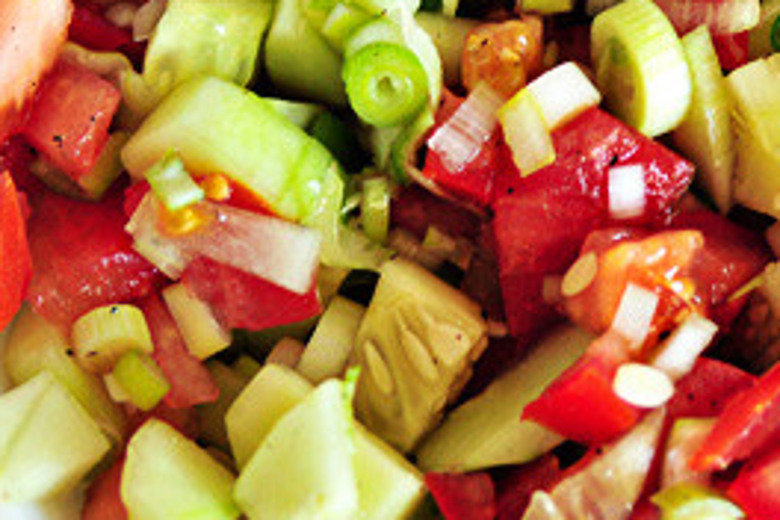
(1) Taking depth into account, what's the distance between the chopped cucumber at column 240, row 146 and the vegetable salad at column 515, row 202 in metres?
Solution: 0.04 metres
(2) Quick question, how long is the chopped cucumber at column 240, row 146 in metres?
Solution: 0.03 metres
